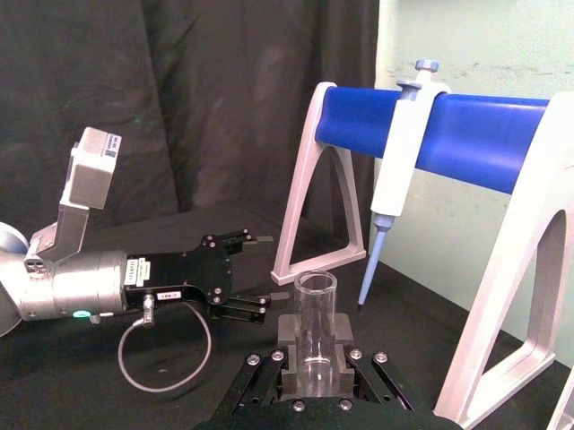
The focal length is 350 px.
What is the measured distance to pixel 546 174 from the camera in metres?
0.233

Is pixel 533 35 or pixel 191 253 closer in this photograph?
pixel 191 253

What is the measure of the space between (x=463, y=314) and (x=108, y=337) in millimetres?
443

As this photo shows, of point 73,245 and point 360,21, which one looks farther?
point 360,21

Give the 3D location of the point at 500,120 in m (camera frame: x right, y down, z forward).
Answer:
(0.162, -0.072, 0.266)

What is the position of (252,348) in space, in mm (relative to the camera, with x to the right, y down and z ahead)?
(-38, 151, 402)

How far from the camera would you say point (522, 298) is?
0.688 meters

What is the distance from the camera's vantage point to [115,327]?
17.01 inches

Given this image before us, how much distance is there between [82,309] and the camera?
11.90 inches

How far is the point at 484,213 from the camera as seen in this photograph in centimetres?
71.0

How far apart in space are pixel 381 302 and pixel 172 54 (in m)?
0.569

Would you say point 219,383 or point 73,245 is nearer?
point 73,245

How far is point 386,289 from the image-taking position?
50.6 centimetres

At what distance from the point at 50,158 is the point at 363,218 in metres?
0.708

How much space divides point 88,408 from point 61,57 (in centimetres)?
52.4

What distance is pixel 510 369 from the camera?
0.356m

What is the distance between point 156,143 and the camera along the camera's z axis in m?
0.689
